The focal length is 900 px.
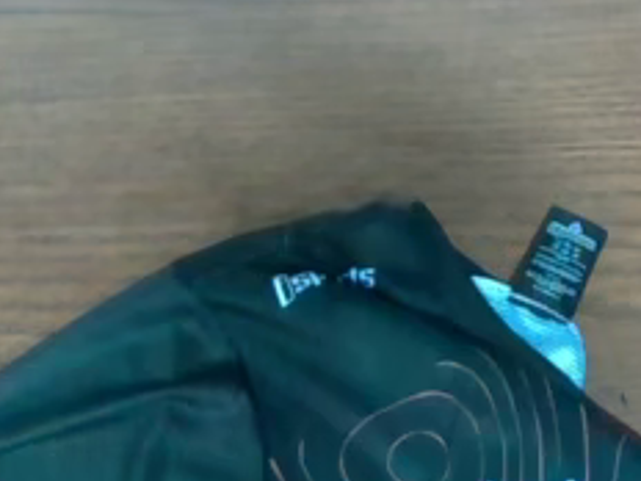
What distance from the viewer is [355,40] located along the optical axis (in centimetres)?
46.7

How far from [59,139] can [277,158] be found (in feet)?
0.350

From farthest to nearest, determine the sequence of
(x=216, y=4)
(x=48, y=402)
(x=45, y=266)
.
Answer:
(x=216, y=4)
(x=45, y=266)
(x=48, y=402)

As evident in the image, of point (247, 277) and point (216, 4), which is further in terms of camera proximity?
point (216, 4)

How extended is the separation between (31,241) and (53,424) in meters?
0.088

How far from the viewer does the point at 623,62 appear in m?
0.455

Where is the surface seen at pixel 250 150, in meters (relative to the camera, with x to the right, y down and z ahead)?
(-0.033, -0.044, 0.443)

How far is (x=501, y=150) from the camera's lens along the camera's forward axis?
17.19 inches

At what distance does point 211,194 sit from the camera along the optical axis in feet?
1.421

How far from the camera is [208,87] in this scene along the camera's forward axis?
458 millimetres

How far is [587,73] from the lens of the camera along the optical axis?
453 mm

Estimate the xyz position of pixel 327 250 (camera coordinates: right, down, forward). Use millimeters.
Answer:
(4, 4, 414)

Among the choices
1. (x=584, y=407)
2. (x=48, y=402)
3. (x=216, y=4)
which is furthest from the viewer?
(x=216, y=4)

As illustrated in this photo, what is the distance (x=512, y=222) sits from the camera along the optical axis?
0.419 metres

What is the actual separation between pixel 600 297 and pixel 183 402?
0.624ft

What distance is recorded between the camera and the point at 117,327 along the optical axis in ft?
1.321

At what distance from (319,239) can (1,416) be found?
0.153 m

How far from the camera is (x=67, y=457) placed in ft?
1.257

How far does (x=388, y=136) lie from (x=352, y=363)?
11.8 centimetres

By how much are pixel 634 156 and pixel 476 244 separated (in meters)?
0.095

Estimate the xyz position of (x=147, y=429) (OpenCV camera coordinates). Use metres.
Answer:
(-0.070, 0.078, 0.386)

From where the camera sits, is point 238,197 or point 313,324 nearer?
point 313,324

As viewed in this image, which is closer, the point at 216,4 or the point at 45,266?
the point at 45,266
